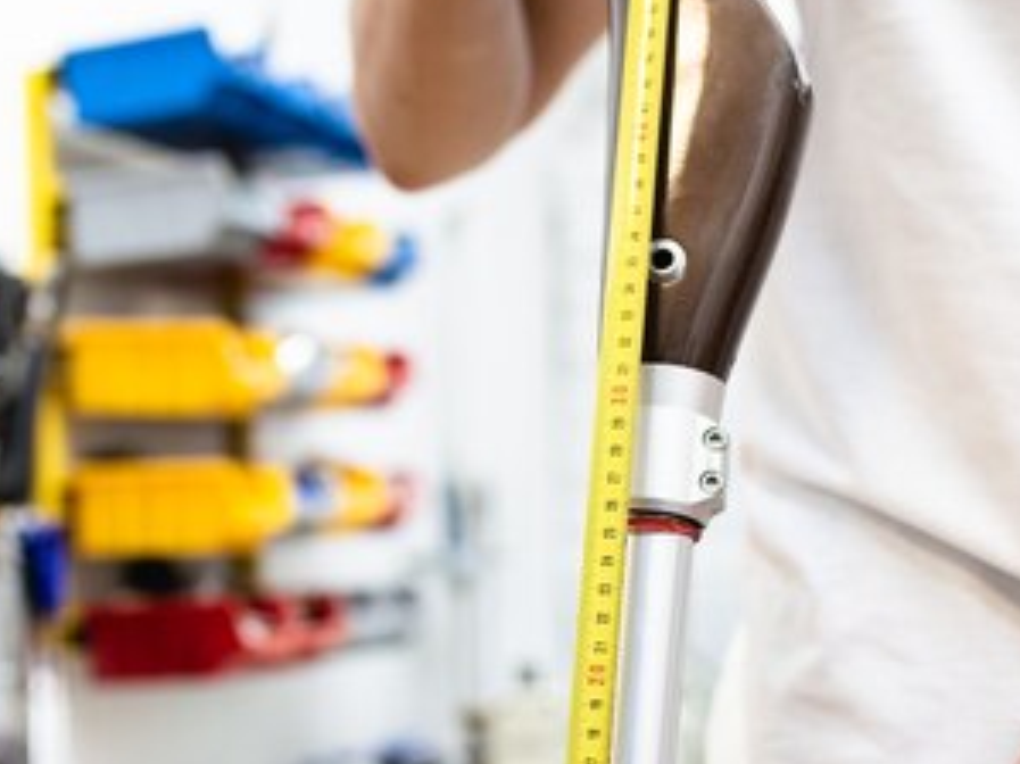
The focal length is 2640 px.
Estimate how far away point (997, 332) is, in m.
1.166
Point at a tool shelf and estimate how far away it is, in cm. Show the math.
Position in the image: (213, 359)
Edge pixels: (179, 32), (240, 666)
Apparent size = sqrt((240 - 179)**2 + (666 - 32)**2) = 637 px
Actual size ~ 55.4 cm
Distance from the camera = focal length * actual size / apparent size = 2640 * 55.4 / 637 = 229.6 cm
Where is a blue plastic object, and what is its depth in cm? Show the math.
Position in the image: (206, 100)
Edge pixels: (59, 69), (356, 134)
Apparent size = sqrt((356 - 59)**2 + (134 - 69)**2) = 304 px
Actual size ~ 24.8 cm
Distance from the camera = focal length * actual size / apparent size = 2640 * 24.8 / 304 = 215.4 cm
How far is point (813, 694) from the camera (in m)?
1.194
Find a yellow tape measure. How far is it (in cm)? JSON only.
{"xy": [605, 533], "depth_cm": 99.4}
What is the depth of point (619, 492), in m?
0.999
